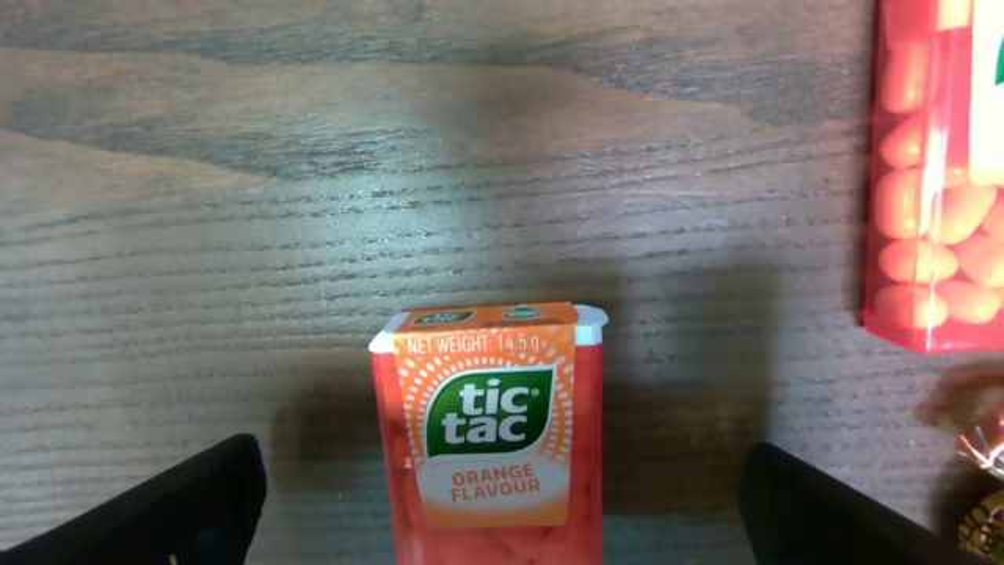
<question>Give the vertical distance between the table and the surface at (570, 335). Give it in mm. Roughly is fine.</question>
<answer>16</answer>
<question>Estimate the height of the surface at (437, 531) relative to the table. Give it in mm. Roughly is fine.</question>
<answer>16</answer>
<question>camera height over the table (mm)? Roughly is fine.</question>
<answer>95</answer>
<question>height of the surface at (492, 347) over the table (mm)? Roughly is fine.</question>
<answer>16</answer>
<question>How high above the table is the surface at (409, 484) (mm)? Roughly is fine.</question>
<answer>16</answer>
